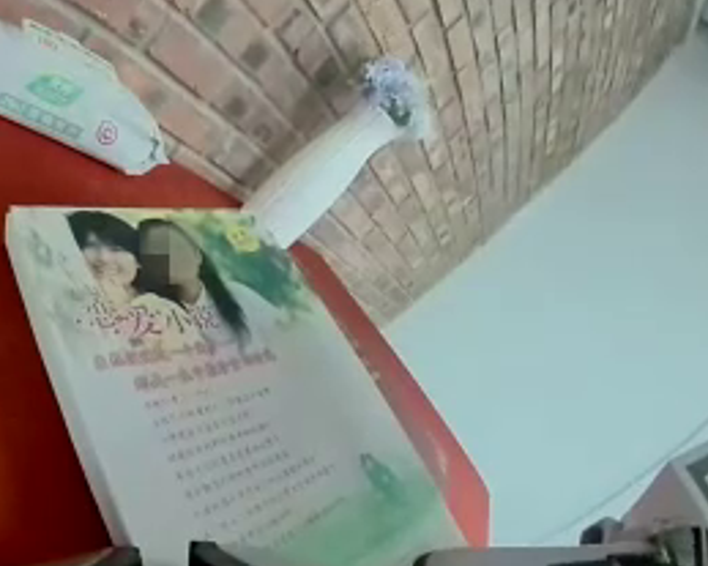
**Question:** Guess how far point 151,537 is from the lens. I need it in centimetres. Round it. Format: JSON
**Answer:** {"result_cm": 9}

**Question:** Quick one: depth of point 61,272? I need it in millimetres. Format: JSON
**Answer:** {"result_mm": 121}

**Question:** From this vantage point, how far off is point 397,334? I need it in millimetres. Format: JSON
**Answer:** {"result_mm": 1857}

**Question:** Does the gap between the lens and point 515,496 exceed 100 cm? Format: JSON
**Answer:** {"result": true}

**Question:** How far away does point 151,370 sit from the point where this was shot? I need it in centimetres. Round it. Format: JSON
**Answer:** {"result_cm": 12}

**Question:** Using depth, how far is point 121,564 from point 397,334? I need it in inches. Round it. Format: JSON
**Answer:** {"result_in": 71}

